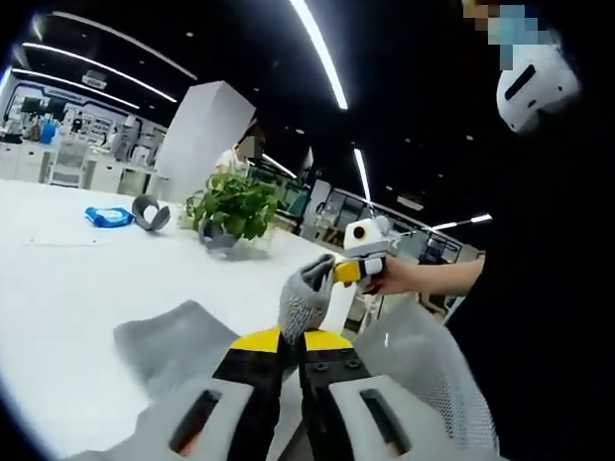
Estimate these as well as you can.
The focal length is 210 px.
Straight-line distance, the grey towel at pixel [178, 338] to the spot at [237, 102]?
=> 3975 millimetres
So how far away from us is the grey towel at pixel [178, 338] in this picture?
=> 245 millimetres
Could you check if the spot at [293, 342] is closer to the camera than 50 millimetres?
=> no
